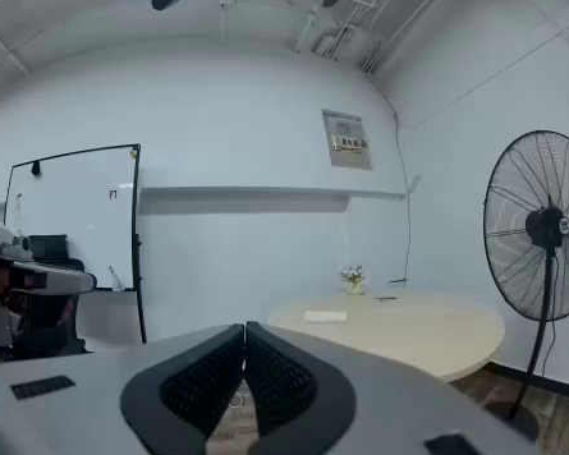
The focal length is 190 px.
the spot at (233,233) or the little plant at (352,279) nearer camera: the little plant at (352,279)
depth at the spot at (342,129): 5.5 feet
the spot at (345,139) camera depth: 5.5 feet
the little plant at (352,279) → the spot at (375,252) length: 2.1 feet
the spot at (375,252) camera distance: 5.4 feet
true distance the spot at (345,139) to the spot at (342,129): 0.4 feet
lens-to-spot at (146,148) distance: 3.6 feet
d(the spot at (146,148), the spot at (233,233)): 2.9 feet
